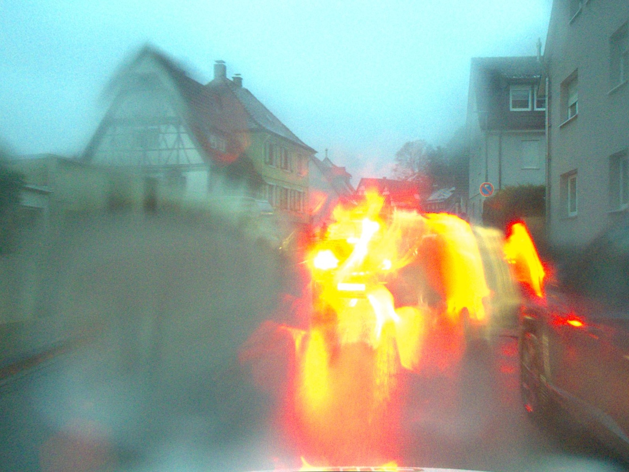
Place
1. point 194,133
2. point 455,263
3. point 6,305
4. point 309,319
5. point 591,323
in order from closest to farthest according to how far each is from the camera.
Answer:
point 591,323 → point 6,305 → point 309,319 → point 455,263 → point 194,133

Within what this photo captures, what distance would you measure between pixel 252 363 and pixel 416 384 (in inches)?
81.9

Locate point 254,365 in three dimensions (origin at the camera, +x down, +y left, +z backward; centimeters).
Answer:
(142, 68, -738)

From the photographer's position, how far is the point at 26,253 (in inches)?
392

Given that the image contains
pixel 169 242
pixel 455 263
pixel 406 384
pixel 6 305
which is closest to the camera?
pixel 406 384

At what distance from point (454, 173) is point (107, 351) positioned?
21.2 metres

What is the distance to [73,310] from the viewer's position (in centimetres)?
1181

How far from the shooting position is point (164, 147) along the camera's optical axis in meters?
36.2

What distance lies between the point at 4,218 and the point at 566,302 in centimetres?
806

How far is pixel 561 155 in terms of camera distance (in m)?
19.5

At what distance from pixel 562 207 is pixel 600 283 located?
53.2 feet

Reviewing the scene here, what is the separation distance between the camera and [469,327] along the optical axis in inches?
417

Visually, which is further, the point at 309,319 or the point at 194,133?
the point at 194,133

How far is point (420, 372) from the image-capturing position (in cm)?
716

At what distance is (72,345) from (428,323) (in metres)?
5.95

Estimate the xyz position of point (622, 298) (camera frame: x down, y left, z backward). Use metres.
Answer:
(0.38, -1.96, -3.96)

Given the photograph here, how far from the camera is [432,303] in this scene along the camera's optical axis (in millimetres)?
13242

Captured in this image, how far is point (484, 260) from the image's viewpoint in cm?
1304

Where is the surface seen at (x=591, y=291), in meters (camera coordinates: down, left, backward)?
(0.39, -2.03, -4.57)

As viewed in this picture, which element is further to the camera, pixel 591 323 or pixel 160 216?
pixel 160 216

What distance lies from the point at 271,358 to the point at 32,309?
4411mm

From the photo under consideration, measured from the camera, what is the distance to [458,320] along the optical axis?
42.6 ft

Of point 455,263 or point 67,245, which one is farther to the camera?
point 67,245
